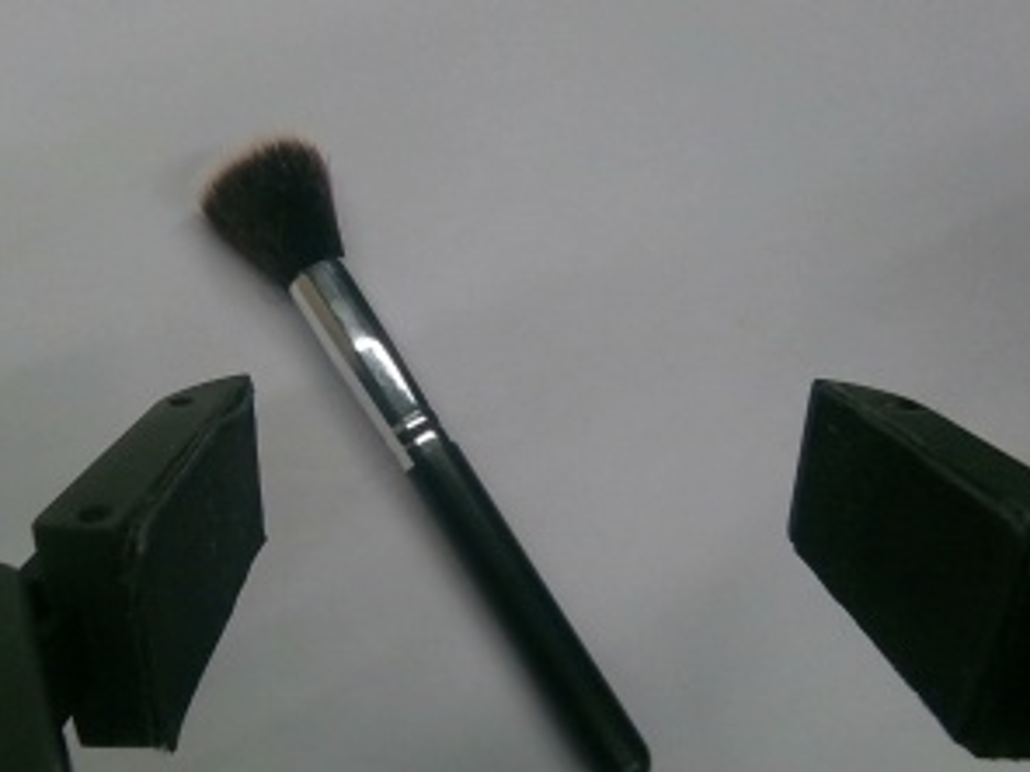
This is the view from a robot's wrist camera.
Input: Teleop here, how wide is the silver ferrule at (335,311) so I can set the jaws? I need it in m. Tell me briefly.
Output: Approximately 0.012 m.
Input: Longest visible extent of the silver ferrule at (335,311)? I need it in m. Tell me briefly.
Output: Estimated 0.044 m.
